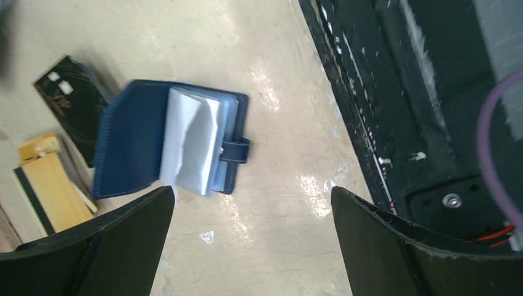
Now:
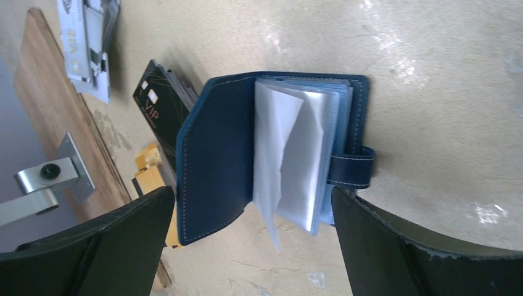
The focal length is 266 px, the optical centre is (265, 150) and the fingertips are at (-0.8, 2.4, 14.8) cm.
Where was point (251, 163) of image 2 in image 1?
[161, 147]
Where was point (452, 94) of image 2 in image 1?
[289, 110]
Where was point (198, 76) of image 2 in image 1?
[114, 77]
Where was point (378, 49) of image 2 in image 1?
[254, 80]
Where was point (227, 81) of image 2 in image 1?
[147, 84]
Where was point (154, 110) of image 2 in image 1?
[65, 100]
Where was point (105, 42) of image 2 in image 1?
out of view
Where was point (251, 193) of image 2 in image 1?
[158, 171]
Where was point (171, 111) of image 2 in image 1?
[88, 103]
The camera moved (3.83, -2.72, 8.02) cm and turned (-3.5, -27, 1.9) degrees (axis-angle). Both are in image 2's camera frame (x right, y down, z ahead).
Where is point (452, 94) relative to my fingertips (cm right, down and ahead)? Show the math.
Same point in image 1: (289, 110)
Lens distortion: small, but the shift is too small to rely on once the turn is undone
Depth by eye ≈ 13.4 cm
Right of the camera = (x - centre x) * depth / focal length = (452 - 265) * 13.4 / 266 = 9.4 cm
Down from the camera = (y - centre y) * depth / focal length = (94 - 150) * 13.4 / 266 = -2.8 cm
Offset = (right, down, depth) - fingertips = (9.4, -2.8, 13.4) - (-0.8, 2.4, 14.8) = (10.2, -5.2, -1.4) cm
Between the fingers? no
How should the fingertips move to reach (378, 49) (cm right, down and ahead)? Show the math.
Same point in image 1: (254, 80)
Lens distortion: small
Corrected for the turn = (254, 80) rotated by (3.5, 27, -1.9) degrees = (385, 52)
Shift in x = 385 - 378 = 7 px, too small to triangulate
Depth by eye ≈ 14.8 cm
Right of the camera = (x - centre x) * depth / focal length = (378 - 265) * 14.8 / 266 = 6.3 cm
Down from the camera = (y - centre y) * depth / focal length = (49 - 150) * 14.8 / 266 = -5.6 cm
Offset = (right, down, depth) - fingertips = (6.3, -5.6, 14.8) - (-0.8, 2.4, 14.8) = (7.1, -8.0, 0.0) cm
Between the fingers? no
